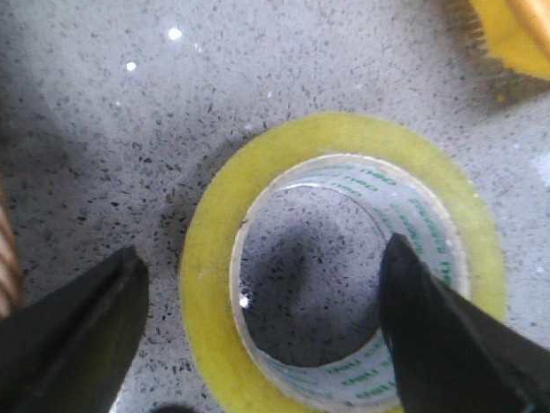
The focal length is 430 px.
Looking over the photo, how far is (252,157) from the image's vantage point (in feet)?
0.45

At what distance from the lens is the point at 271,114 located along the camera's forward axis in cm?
19.3

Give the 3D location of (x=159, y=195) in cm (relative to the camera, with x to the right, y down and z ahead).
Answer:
(-4.7, -0.4, 17.9)

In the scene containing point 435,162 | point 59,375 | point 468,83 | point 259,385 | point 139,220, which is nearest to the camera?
point 59,375

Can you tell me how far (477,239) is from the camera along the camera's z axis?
0.499 feet

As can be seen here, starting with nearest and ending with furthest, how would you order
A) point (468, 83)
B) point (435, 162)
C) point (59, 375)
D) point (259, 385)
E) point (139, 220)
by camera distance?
point (59, 375), point (259, 385), point (435, 162), point (139, 220), point (468, 83)

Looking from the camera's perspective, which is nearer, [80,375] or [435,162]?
[80,375]

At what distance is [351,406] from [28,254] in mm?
127

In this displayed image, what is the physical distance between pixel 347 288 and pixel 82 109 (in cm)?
13.3

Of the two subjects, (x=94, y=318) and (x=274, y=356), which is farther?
(x=274, y=356)

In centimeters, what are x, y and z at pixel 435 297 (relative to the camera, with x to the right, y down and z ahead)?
(3.3, 1.9, 9.2)

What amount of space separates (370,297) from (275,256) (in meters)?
0.05

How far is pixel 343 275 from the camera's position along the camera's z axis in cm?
19.1

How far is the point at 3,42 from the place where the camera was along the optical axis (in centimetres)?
17.4

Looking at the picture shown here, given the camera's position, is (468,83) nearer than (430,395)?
No

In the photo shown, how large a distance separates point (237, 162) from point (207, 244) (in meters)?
0.03

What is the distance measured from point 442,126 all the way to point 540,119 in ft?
0.18

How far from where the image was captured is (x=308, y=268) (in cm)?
18.8

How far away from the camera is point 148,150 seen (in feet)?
0.59

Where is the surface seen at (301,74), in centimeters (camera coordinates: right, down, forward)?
(1.2, -6.1, 19.9)

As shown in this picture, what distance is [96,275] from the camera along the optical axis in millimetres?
91

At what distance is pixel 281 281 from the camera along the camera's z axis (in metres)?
0.18

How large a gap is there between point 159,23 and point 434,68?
132 mm
